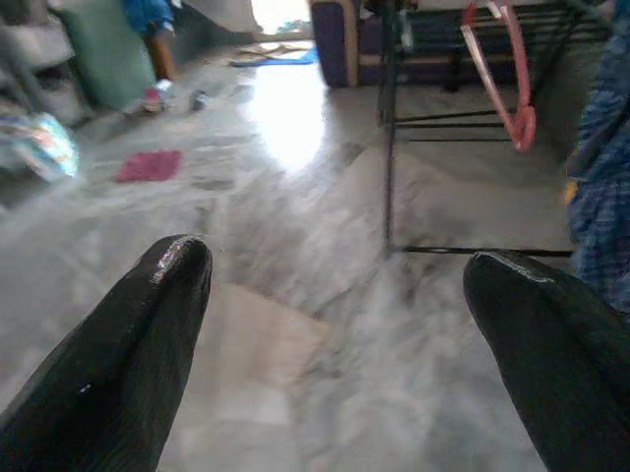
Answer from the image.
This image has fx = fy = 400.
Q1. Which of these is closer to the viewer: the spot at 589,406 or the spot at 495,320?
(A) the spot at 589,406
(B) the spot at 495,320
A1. (A) the spot at 589,406

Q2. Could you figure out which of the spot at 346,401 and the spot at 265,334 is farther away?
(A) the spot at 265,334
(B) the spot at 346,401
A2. (A) the spot at 265,334

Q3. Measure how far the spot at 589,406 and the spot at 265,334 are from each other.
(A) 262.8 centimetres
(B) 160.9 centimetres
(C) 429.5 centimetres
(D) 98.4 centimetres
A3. (D) 98.4 centimetres

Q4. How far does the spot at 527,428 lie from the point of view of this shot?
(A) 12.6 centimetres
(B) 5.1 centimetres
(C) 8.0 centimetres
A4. (C) 8.0 centimetres

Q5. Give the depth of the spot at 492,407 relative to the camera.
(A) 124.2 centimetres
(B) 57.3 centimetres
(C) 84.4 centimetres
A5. (C) 84.4 centimetres

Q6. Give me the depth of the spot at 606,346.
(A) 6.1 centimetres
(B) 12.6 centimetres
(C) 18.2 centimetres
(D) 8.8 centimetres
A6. (A) 6.1 centimetres

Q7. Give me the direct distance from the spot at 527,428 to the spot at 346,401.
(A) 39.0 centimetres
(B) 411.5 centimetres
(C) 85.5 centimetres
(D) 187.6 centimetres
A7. (C) 85.5 centimetres

